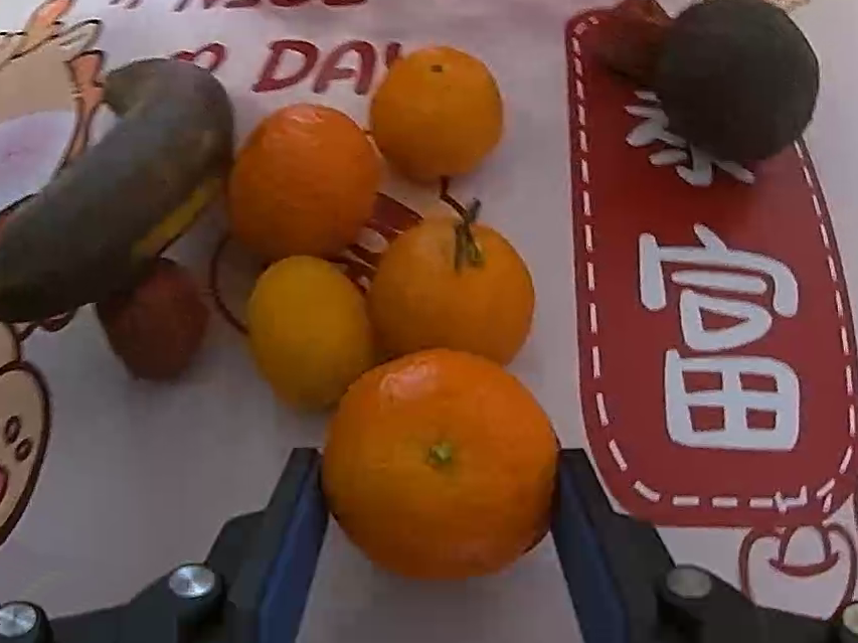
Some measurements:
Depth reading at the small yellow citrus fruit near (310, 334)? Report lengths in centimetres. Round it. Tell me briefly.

14 cm, roughly.

